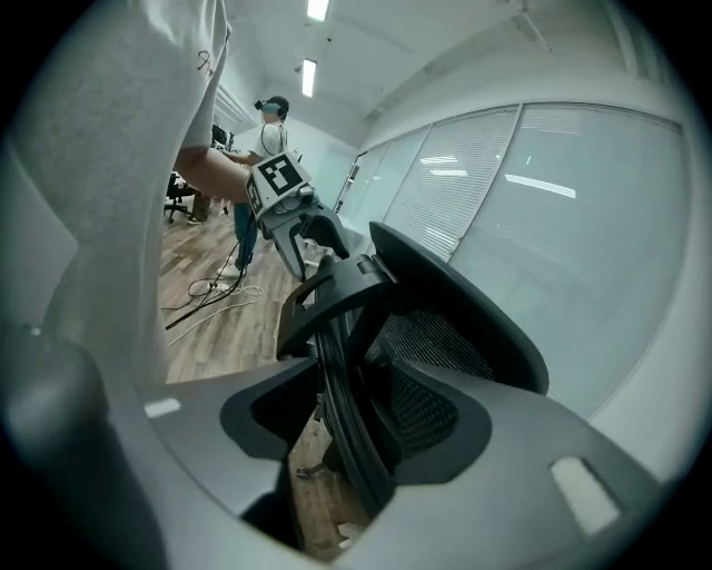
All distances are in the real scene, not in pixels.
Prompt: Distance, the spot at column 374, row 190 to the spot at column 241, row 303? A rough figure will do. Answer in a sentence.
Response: It comes to 2.4 meters.

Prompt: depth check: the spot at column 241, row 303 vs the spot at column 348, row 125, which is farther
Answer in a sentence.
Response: It would be the spot at column 348, row 125.

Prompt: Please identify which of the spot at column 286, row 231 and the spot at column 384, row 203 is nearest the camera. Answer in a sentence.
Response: I'd say the spot at column 286, row 231.

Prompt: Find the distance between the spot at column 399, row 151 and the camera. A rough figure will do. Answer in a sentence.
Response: The depth is 2.0 meters.

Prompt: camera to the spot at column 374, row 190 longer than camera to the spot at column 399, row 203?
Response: yes

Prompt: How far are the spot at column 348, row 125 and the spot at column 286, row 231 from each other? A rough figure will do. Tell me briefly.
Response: Around 5.2 meters.

